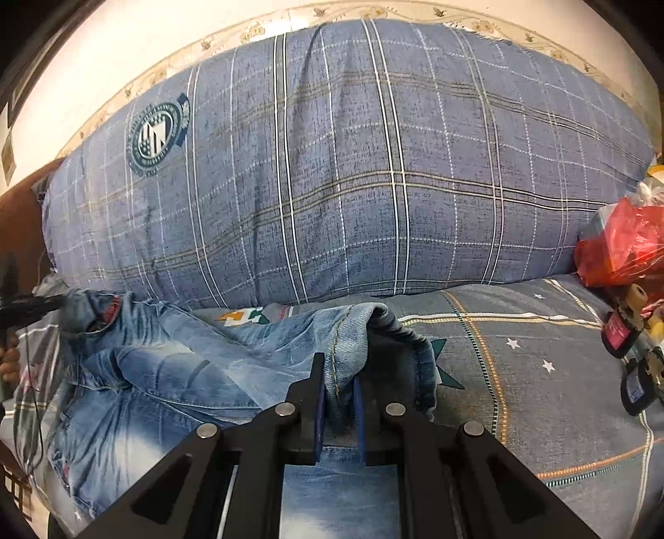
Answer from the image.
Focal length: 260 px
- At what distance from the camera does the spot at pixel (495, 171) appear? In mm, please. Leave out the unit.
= 301
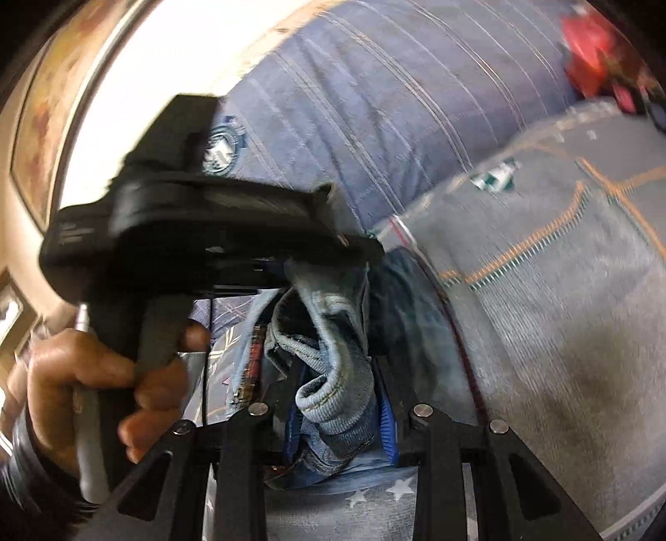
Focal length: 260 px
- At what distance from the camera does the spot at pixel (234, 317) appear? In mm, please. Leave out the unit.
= 599
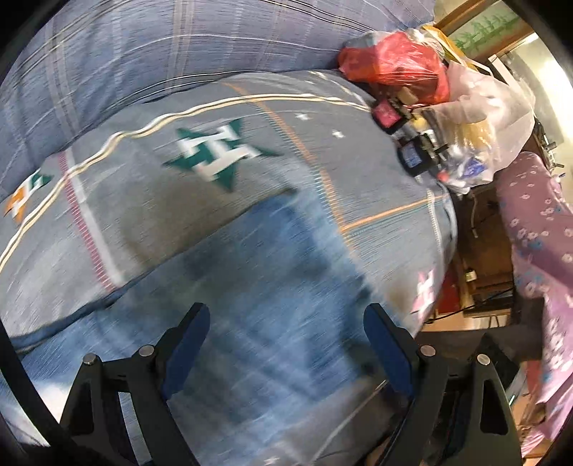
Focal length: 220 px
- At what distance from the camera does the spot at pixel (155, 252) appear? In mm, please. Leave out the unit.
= 146
